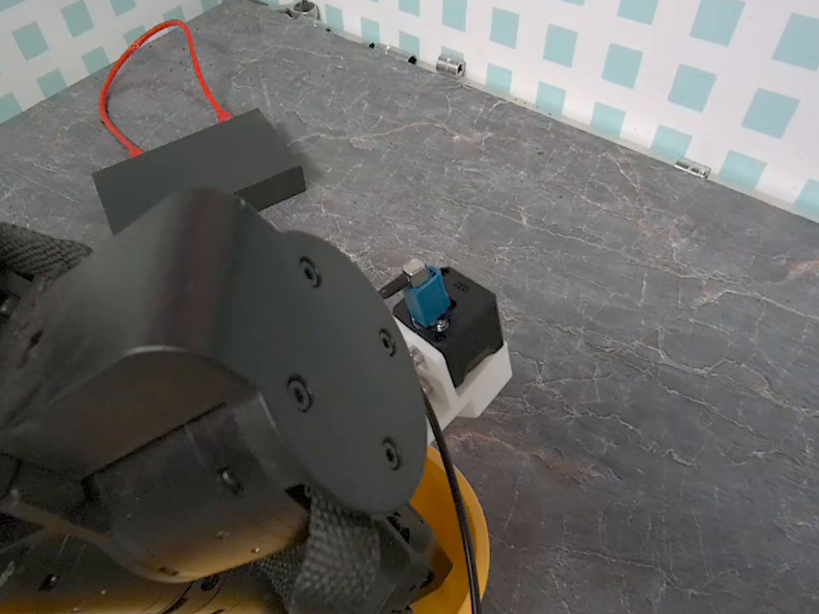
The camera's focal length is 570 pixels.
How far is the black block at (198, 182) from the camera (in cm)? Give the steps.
Physical span: about 15.9 cm
Edge pixels: (108, 218), (288, 147)
Span in the image = sqrt((288 - 108)^2 + (218 - 147)^2) = 193 px
Distance from the camera = focal length * physical span / span in the image = 570 * 15.9 / 193 = 47.0 cm
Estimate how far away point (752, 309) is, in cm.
38.0
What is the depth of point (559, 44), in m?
0.527
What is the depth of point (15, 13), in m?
0.618
